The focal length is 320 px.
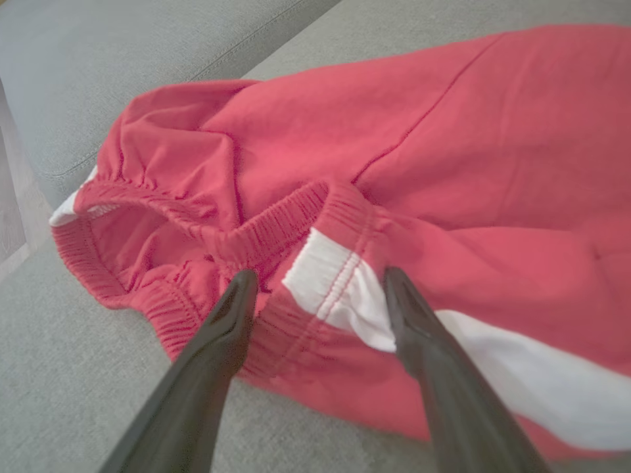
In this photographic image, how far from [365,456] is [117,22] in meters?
0.737

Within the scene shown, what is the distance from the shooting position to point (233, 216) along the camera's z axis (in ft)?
0.476

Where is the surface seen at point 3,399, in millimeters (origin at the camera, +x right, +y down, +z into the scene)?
(-172, 90, 165)

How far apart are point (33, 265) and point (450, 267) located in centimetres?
28.5

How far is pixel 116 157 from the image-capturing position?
163 millimetres

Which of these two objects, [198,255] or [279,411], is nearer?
[279,411]

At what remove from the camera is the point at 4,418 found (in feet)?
0.517

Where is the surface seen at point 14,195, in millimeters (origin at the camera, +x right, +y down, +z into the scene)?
(-1098, -151, 1145)

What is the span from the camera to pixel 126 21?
0.545m

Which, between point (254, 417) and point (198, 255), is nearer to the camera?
point (254, 417)

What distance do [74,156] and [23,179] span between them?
114.6 cm

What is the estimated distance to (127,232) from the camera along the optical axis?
0.167 m

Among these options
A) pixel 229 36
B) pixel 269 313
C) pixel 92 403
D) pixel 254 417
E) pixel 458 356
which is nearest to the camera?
pixel 458 356

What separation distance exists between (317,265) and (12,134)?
6.903 feet

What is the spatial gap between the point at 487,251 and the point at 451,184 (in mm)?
29

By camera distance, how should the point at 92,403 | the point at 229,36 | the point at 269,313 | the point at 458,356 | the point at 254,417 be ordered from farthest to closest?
the point at 229,36
the point at 92,403
the point at 254,417
the point at 269,313
the point at 458,356

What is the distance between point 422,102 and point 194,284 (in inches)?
4.75

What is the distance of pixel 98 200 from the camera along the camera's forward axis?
0.151 m

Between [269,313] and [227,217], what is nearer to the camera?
[269,313]

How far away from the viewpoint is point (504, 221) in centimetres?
11.6

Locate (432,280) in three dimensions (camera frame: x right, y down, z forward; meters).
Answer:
(0.038, 0.015, 0.104)

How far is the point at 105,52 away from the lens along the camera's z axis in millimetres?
493

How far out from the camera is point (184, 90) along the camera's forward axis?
175 mm
